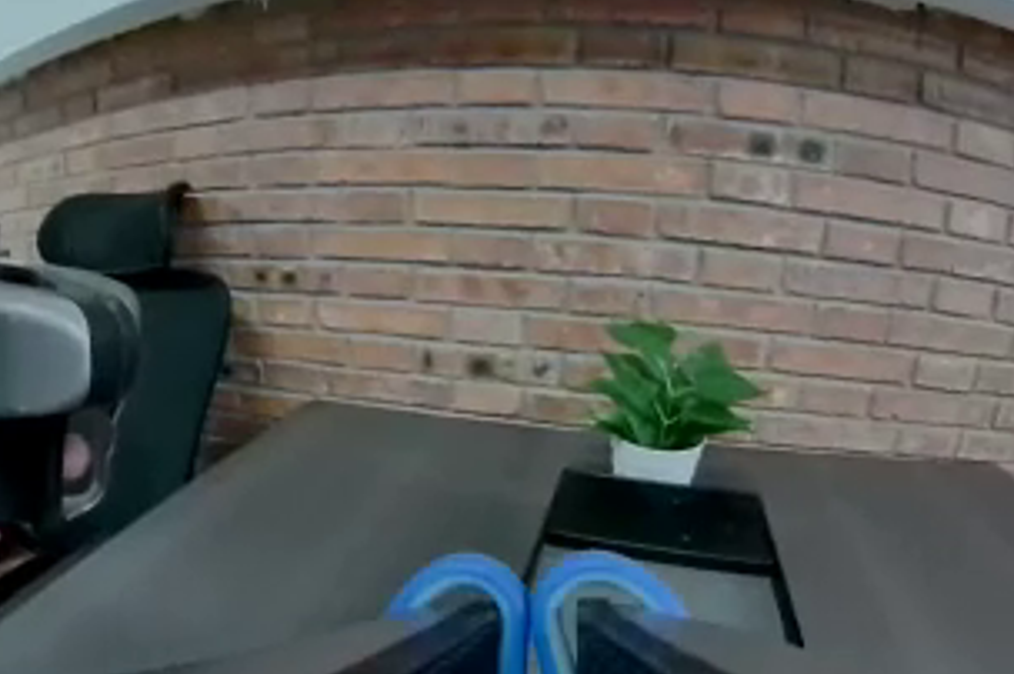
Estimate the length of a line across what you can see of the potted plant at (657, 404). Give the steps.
True span ≈ 17.2 cm
Endpoints: (592, 383), (738, 432)
Apparent span = sqrt((738 - 592)^2 + (432 - 383)^2) = 154 px
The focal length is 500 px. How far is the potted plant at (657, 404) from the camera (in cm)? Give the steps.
Depth = focal length * true span / apparent span = 500 * 17.2 / 154 = 55.8 cm
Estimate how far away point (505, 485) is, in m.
0.617
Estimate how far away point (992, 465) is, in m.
0.667
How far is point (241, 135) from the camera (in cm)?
73.4
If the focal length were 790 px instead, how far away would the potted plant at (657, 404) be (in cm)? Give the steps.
Depth = focal length * true span / apparent span = 790 * 17.2 / 154 = 88.2 cm
